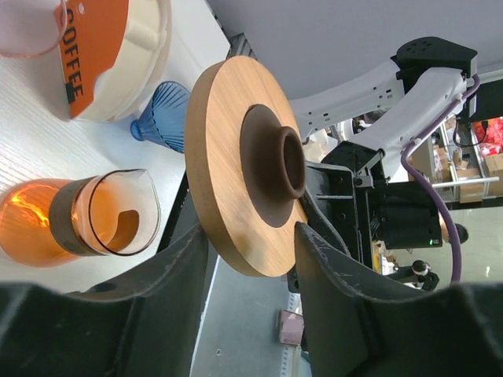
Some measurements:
Work out how far the gripper fingertips are from the tan wooden disc near (257,249).
Answer: 0.011 meters
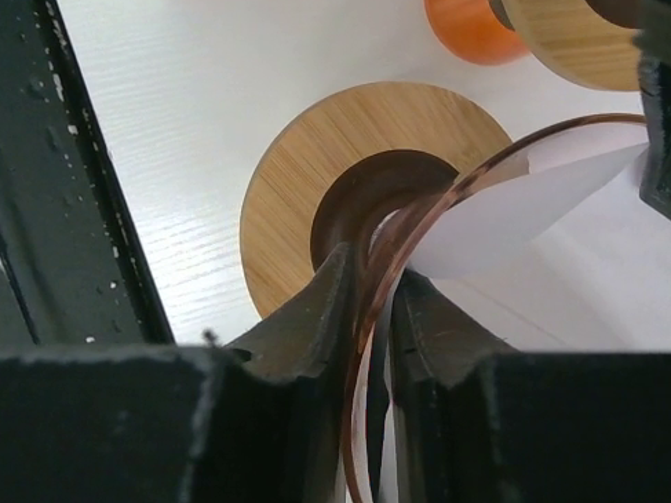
Work out how far the gripper fingertips are from the round wooden disc near (365,120).
Answer: 0.064 meters
